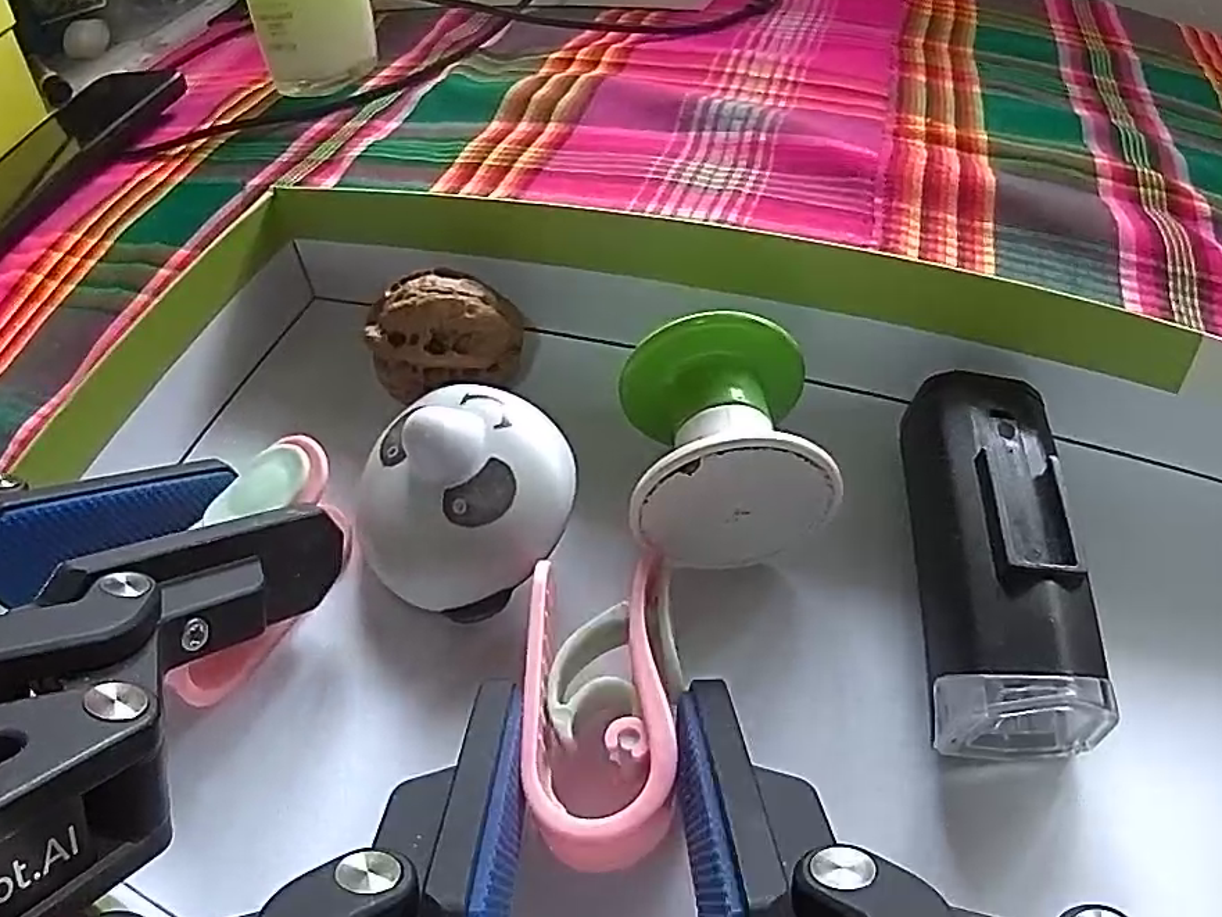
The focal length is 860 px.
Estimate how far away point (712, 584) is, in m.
0.145
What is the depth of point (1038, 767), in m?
0.116
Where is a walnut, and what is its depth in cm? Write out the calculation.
Location: (433, 329)
Endpoints: (366, 346), (521, 317)
Size in the image = √((521 - 366)² + (346 - 317)²) = 158 px
Actual size ≈ 3.1 cm
Depth = focal length · actual size / size in the image = 860 · 3.1 / 158 = 16.9 cm
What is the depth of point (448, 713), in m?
0.135
